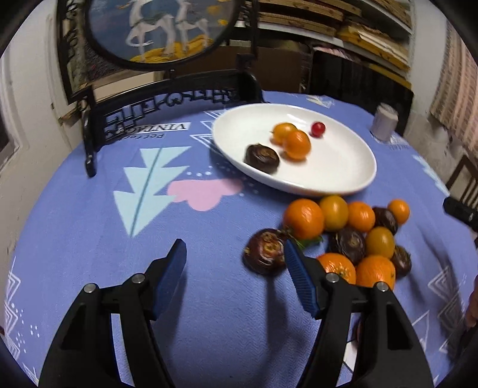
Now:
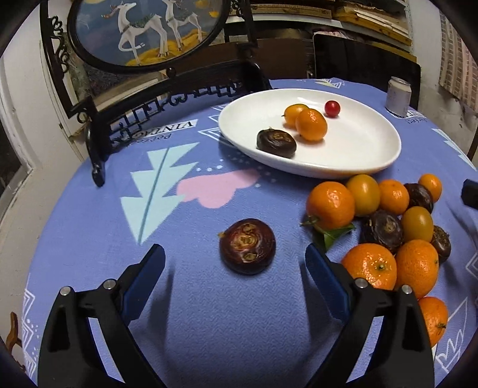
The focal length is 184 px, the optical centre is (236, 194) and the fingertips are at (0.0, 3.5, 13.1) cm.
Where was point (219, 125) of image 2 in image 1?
[212, 133]
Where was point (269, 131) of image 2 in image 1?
[257, 146]
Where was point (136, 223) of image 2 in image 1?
[128, 217]
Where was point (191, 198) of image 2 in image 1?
[181, 199]
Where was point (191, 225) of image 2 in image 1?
[180, 224]
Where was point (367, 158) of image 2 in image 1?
[343, 180]
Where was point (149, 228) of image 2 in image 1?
[140, 223]
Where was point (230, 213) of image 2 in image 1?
[216, 217]
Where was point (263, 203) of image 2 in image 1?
[245, 211]
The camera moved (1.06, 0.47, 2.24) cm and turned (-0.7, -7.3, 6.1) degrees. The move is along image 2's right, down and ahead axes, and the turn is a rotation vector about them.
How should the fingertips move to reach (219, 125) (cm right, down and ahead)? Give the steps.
Match in image 1: (212, 133)
Lens distortion: small
Without the rotation = (212, 133) rotated by (0.7, 7.3, -6.1) degrees = (229, 133)
Disparity in x = 229 - 219 = 10 px
Pixels from centre = 229 - 236 = -7 px
Depth = (focal length * move right - pixels from centre * move ahead) / disparity = (184 * 1.06 - (-7) * 2.24) / 10 = (195.04 - (-15.68)) / 10 = 210.72 / 10 = 21.1 cm
Right of the camera: about -2.1 cm
Down from the camera: about -8.4 cm
Offset = (right, down, depth) - fingertips = (-2.1, -8.4, 21.1) - (0.0, 3.5, 13.1) = (-2.1, -11.9, 8.0) cm
Between the fingers? no
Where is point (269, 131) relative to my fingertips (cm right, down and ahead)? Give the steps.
Match in image 1: (257, 146)
Lens distortion: small
Without the rotation = (257, 146) rotated by (0.7, 7.3, -6.1) degrees = (276, 139)
Disparity in y = 139 - 131 = 8 px, too small to triangulate
Depth: about 19.1 cm
Right of the camera: about 3.5 cm
Down from the camera: about -7.0 cm
Offset = (right, down, depth) - fingertips = (3.5, -7.0, 19.1) - (0.0, 3.5, 13.1) = (3.5, -10.5, 6.0) cm
Between the fingers? no
